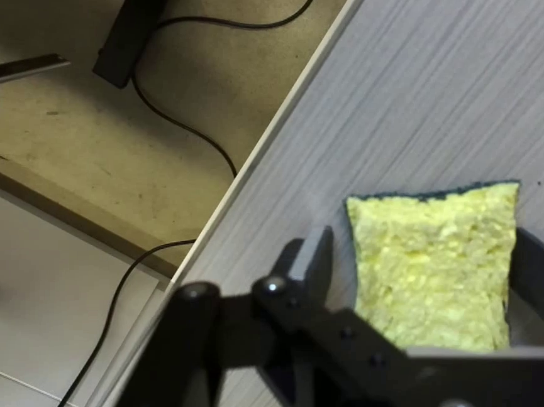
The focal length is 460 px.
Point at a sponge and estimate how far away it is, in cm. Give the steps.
Position in the image: (431, 264)
Endpoints: (355, 258), (509, 267)
Size in the image = sqrt((509 - 355)^2 + (267 - 258)^2) = 154 px
Real size ≈ 5.0 cm
Distance = focal length * real size / size in the image = 460 * 5.0 / 154 = 14.9 cm
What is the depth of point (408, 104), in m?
0.140
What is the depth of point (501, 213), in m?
0.144
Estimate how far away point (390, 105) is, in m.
0.140
